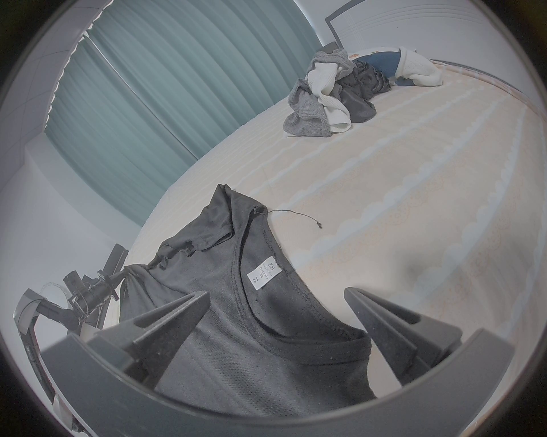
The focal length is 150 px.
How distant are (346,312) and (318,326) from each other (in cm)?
2.2

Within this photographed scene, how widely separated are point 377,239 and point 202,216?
27.8 cm

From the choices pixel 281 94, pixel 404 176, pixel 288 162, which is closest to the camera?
pixel 404 176

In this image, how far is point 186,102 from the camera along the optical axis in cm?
104.3

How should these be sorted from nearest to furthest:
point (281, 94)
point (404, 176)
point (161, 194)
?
point (404, 176), point (281, 94), point (161, 194)

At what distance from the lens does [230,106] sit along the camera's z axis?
1163 mm

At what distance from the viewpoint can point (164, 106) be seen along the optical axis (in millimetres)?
1010

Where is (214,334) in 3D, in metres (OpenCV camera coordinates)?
(-0.062, 0.122, 0.125)

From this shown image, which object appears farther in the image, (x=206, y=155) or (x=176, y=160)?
(x=176, y=160)

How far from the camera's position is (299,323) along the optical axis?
98 mm

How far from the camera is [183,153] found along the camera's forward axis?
4.528 feet

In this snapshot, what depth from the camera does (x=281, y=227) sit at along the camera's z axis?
169 mm

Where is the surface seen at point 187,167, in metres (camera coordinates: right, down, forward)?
(-0.980, -0.588, 1.495)

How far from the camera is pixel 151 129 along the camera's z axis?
1116 millimetres

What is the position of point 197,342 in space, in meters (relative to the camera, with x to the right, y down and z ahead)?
(-0.087, 0.142, 0.127)

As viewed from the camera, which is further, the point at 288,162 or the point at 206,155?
the point at 206,155

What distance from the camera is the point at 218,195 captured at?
0.275 meters

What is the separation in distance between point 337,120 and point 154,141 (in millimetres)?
1833

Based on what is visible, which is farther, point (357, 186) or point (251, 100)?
point (251, 100)

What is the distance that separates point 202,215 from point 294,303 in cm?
23.8

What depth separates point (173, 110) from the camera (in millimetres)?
1063

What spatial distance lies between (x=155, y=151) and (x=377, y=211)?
197.4 cm

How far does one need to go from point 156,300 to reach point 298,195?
0.301 metres
